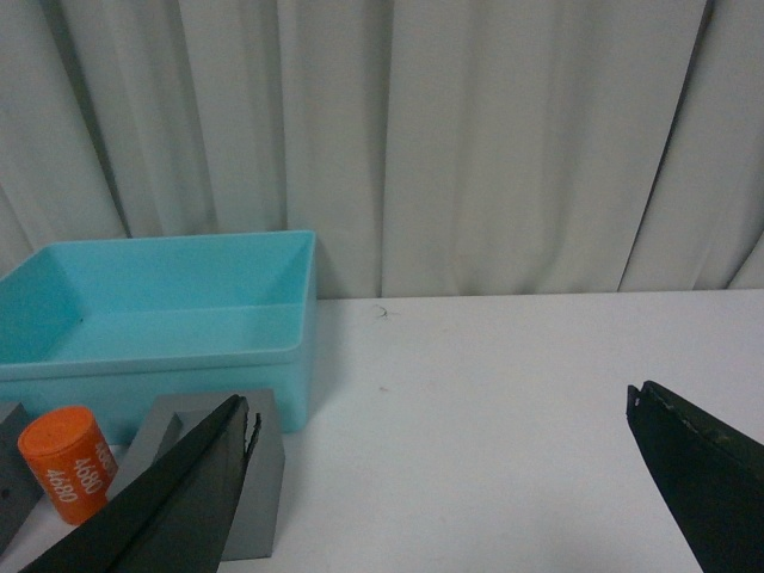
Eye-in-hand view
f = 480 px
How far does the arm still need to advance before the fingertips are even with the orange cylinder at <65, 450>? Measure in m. ~0.147 m
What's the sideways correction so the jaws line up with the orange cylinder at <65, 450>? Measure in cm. 22.5 cm left
